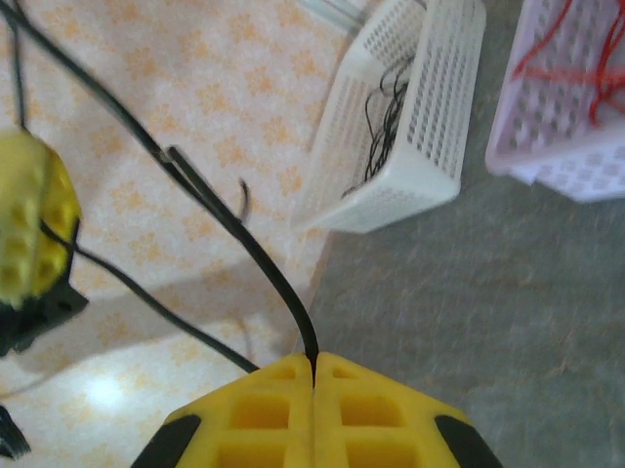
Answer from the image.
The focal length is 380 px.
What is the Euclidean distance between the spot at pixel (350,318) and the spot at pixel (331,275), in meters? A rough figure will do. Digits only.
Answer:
0.12
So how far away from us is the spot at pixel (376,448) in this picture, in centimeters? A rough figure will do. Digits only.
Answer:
6
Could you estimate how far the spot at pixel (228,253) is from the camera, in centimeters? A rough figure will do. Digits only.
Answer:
69
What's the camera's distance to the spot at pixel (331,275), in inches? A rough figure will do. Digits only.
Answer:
24
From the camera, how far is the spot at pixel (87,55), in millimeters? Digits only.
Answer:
603
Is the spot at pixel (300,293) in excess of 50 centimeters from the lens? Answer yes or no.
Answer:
yes
